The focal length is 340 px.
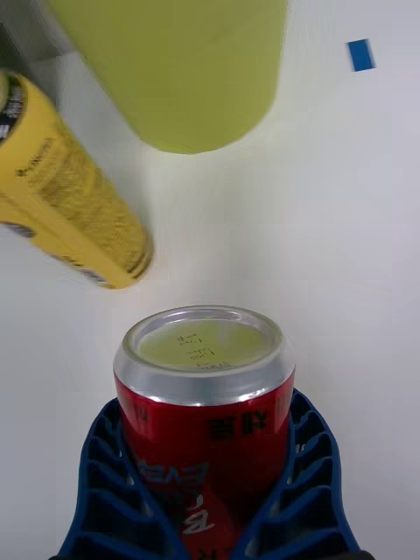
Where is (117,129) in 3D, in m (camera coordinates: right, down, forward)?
(-0.090, -0.148, 0.336)

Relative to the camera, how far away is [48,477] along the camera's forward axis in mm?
246

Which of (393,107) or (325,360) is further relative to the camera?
(393,107)

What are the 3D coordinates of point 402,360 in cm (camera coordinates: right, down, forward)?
(13.4, 5.5, 23.5)

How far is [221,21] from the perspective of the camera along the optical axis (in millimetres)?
210

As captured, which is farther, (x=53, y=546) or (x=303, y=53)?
(x=303, y=53)

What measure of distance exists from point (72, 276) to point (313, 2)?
36.5cm

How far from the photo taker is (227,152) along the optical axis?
0.308 metres

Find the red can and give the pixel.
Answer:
(204, 411)

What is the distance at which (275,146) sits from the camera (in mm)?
303

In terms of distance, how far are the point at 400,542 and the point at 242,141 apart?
1.030 feet

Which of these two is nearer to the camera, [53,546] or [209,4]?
[209,4]

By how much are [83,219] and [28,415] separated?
16.5 centimetres

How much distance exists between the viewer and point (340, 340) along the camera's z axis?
245mm

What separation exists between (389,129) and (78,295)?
0.300 metres

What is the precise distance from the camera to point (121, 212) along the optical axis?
23.8 centimetres

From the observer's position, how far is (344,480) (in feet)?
0.719

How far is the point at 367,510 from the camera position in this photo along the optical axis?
21.2 centimetres
